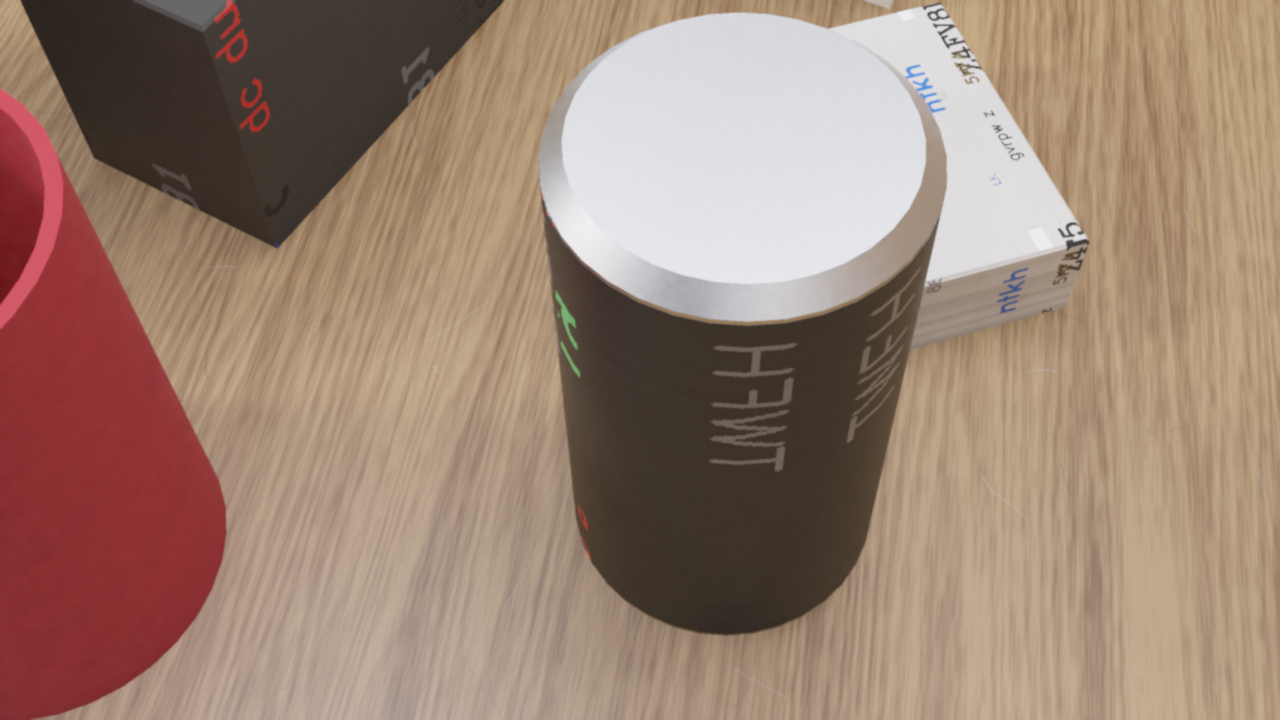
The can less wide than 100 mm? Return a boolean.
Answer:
true
